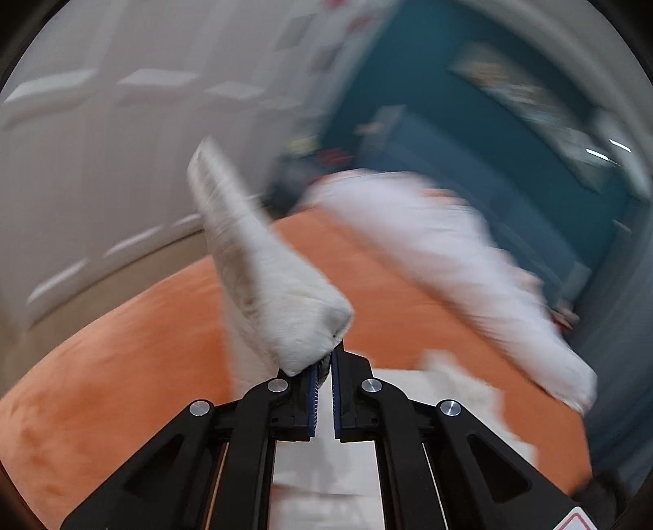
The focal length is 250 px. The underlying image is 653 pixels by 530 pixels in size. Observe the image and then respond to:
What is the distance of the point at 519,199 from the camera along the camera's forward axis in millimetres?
1278

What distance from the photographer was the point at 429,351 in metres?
0.56

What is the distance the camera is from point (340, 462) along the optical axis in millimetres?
235

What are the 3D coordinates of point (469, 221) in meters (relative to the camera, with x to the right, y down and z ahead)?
(0.725, -0.265, 1.115)

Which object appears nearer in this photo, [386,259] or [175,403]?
[175,403]

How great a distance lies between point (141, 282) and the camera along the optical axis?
2.796 ft

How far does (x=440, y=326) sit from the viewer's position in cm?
67.8

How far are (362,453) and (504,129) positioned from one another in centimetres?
191.2

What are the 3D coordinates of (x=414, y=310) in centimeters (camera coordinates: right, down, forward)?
(24.7, 10.1, 67.5)

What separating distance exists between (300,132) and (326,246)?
47.85 inches

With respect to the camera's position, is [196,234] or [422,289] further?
[196,234]

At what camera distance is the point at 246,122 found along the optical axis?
3.391ft

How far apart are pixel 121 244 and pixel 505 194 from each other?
212.4 cm

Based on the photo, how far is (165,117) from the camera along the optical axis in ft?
2.04

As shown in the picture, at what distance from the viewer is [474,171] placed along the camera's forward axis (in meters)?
1.34

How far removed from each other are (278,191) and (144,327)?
59.76 inches

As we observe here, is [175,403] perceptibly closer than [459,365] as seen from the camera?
Yes

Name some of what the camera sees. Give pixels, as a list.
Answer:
- sleeve cuff [261, 269]
